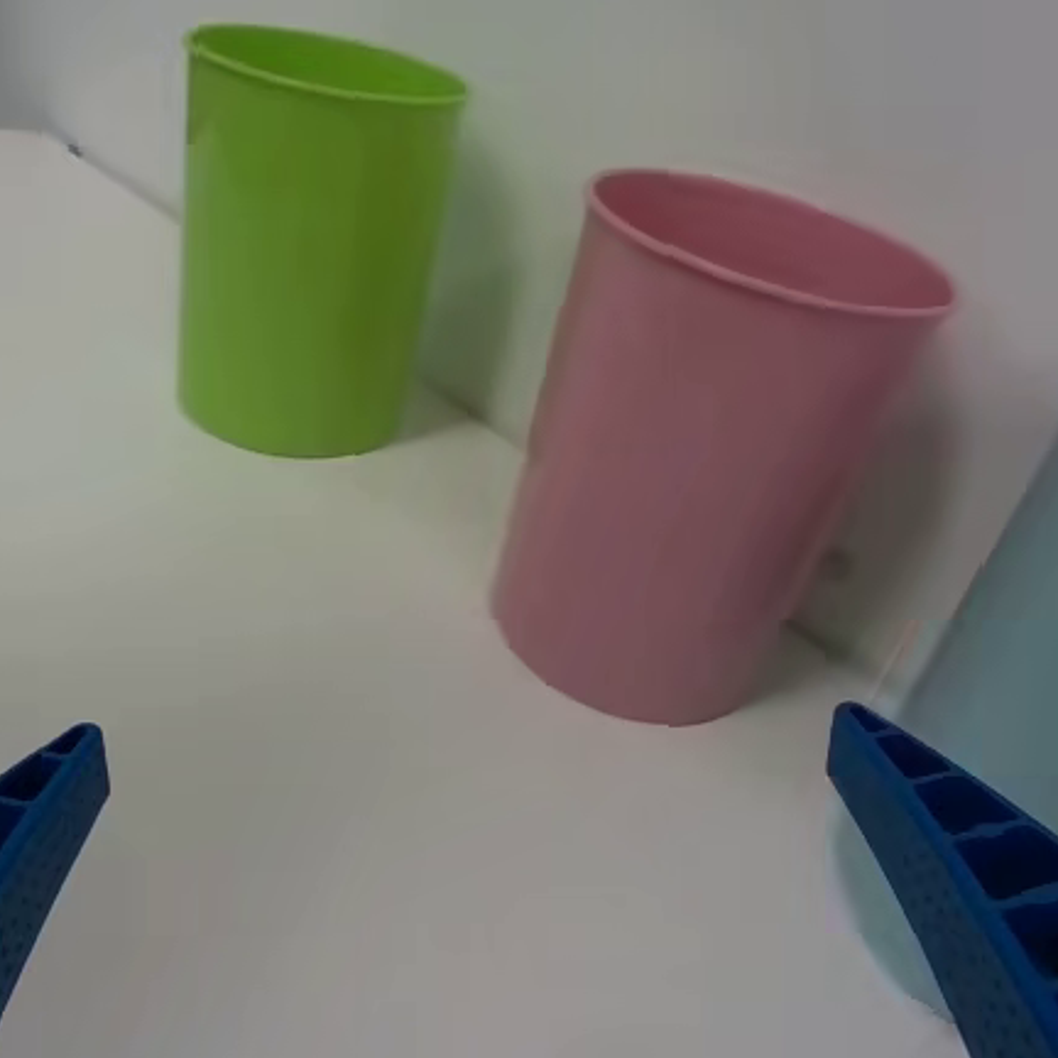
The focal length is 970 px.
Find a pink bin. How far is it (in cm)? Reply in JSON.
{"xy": [704, 400], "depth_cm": 37.2}
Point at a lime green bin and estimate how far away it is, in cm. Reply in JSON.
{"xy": [314, 204], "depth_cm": 50.8}
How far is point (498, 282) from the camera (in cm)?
64.4
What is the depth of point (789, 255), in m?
0.49
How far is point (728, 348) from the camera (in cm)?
35.9
